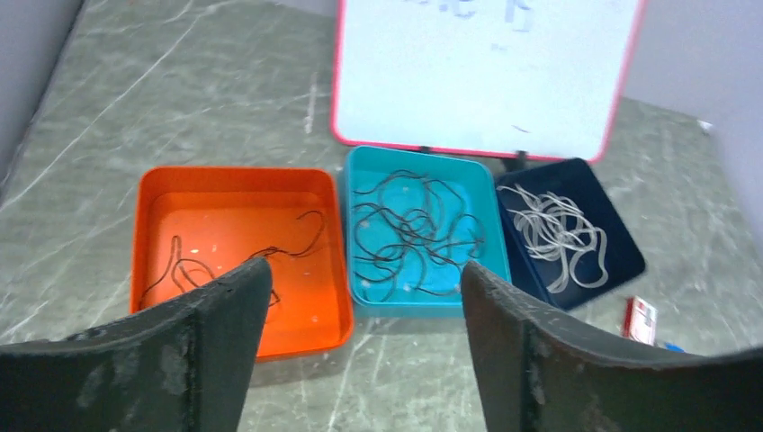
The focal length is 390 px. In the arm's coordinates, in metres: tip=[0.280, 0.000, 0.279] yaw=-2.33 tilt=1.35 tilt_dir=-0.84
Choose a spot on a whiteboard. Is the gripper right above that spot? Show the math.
Whiteboard: at (472, 76)
Where the gripper would land: (284, 348)
Gap right in the image: about 0.190 m
Gap up in the image: about 0.331 m
Image right, in the arm's axes = (cos(yaw), sin(yaw)) = (cos(-2.33), sin(-2.33)) = (-0.688, -0.725)
Image up, in the arm's axes = (-sin(yaw), cos(yaw)) = (0.725, -0.688)
Move = gap right * image right + gap up * image up = 0.190 * (-0.688, -0.725) + 0.331 * (0.725, -0.688) = (0.109, -0.365) m
New position = tip + move = (0.280, 0.000) + (0.109, -0.365) = (0.389, -0.365) m
Length of the move = sqrt(0.109^2 + (-0.365)^2) = 0.381 m
Lined up (within 0.02 m)? 0.381 >= 0.02, so no
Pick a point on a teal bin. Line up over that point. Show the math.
Teal bin: at (419, 202)
Where the gripper would land: (284, 348)
Gap right in the image: about 0.151 m
Gap up in the image: about 0.187 m
Image right, in the arm's axes = (cos(yaw), sin(yaw)) = (cos(-2.33), sin(-2.33)) = (-0.688, -0.725)
Image up, in the arm's axes = (-sin(yaw), cos(yaw)) = (0.725, -0.688)
Move = gap right * image right + gap up * image up = 0.151 * (-0.688, -0.725) + 0.187 * (0.725, -0.688) = (0.032, -0.238) m
New position = tip + move = (0.280, 0.000) + (0.032, -0.238) = (0.312, -0.238) m
Length of the move = sqrt(0.032^2 + (-0.238)^2) = 0.240 m
Lined up before the move (within 0.02 m)? 0.240 >= 0.02, so no
